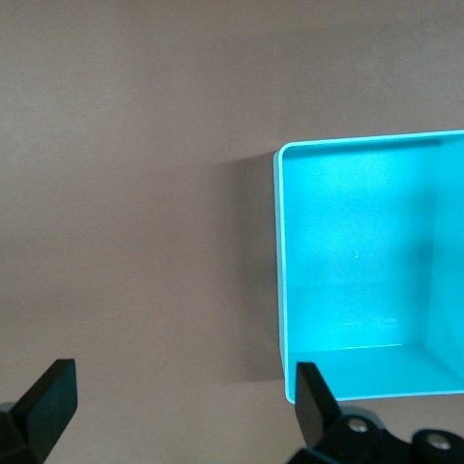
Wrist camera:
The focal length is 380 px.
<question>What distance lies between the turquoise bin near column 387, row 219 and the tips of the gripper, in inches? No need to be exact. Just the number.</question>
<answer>17</answer>
